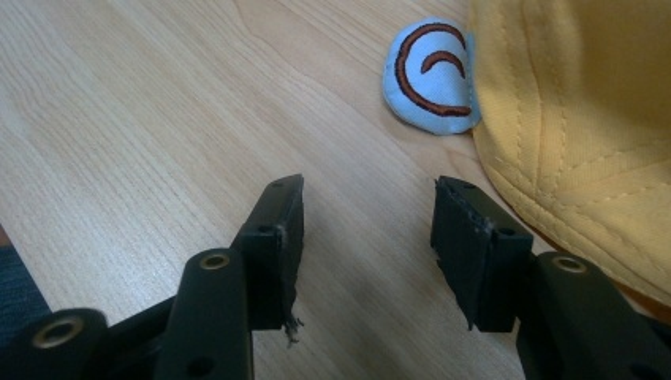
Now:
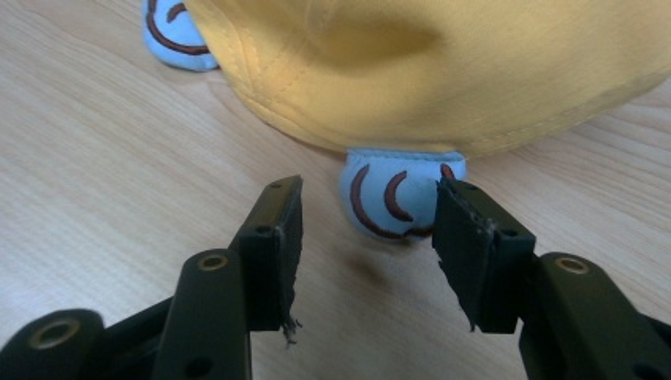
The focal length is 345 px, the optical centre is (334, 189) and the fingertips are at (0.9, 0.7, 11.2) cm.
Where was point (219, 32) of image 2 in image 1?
[509, 102]
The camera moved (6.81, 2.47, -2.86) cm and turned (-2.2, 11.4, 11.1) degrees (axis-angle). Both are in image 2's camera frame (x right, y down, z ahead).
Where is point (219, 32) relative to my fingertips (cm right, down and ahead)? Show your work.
Same point in image 1: (509, 102)
Lens distortion: small
With the camera's turn undone = (509, 102) rotated by (2.2, -11.4, -11.1) degrees = (412, 71)
Parallax in x = 412 - 219 = 193 px
Pixels from centre = 412 - 334 = 78 px
Depth = (focal length · move right - pixels from centre · move ahead) / parallax = (345 · 6.81 - 78 · (-2.86)) / 193 = (2349.45 - (-223.08)) / 193 = 2572.53 / 193 = 13.3 cm
Right of the camera = (x - centre x) · depth / focal length = (219 - 334) · 13.3 / 345 = -4.4 cm
Down from the camera = (y - centre y) · depth / focal length = (32 - 189) · 13.3 / 345 = -6.1 cm
From the fingertips = (right, down, depth) - fingertips = (-4.4, -6.1, 13.3) - (0.9, 0.7, 11.2) = (-5.3, -6.8, 2.1) cm
Between the fingers? no
